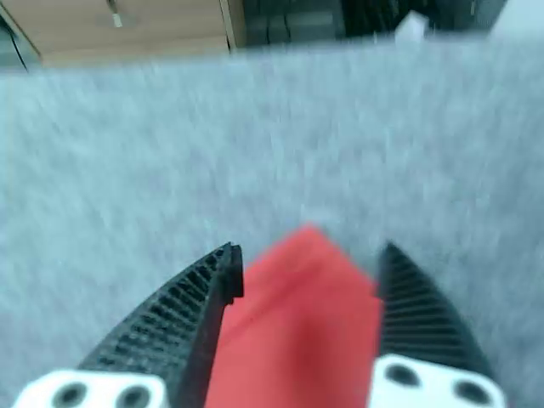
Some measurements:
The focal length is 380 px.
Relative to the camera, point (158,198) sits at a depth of 190 mm.
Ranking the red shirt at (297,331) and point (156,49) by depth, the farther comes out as point (156,49).
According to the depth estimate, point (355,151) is 179 mm from the camera.
